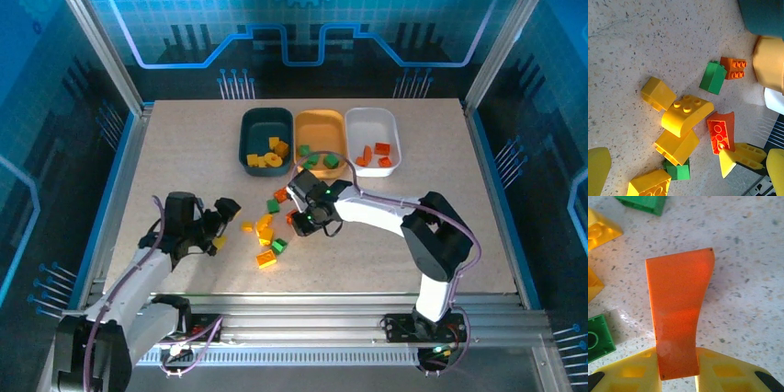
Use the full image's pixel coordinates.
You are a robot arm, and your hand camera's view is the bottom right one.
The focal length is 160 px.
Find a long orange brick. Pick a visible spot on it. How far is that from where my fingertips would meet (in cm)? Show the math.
Where the fingertips would meet: at (678, 355), depth: about 9.3 cm
Long orange brick: at (679, 314), depth: about 7.9 cm
Forward = object depth - fingertip depth = 7.9 - 9.3 = -1.4 cm
Right of the fingertips: about 0.0 cm
Down from the fingertips: about -2.5 cm
Straight-line distance = sqrt(forward^2 + right^2 + down^2) = sqrt((-1.4)^2 + 0.0^2 + (-2.5)^2) = 2.9 cm
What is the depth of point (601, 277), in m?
0.13
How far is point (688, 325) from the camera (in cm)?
7.9
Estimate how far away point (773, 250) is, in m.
0.11
